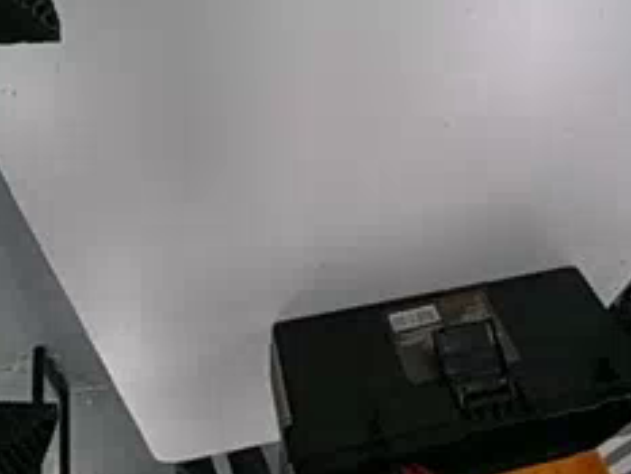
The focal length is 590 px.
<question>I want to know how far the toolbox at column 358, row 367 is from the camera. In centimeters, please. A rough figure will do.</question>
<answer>Depth: 54 cm.</answer>
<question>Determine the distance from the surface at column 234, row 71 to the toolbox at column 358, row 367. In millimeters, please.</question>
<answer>About 308 mm.</answer>
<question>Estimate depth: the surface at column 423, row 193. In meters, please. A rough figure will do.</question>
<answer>0.47 m.</answer>
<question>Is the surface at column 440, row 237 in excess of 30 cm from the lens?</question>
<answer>Yes</answer>
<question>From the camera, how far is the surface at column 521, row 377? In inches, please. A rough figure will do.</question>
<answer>It's 21 in away.</answer>
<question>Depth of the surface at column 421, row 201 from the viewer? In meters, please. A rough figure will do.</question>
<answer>Its depth is about 0.48 m.</answer>
